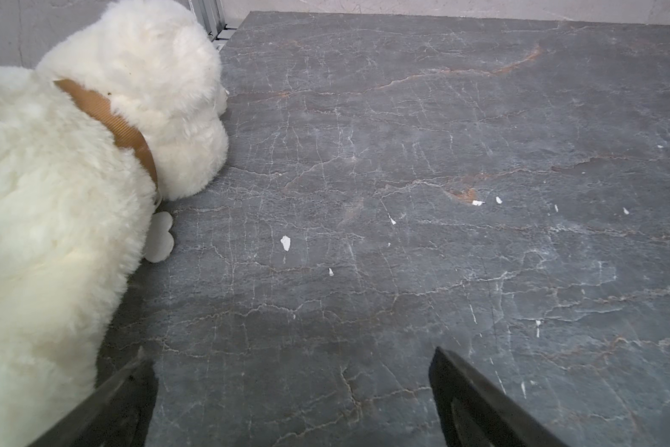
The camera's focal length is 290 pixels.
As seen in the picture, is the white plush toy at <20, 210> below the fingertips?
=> no
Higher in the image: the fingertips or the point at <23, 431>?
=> the fingertips
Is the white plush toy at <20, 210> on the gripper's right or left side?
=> left
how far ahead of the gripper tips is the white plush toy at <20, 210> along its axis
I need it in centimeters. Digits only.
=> 4
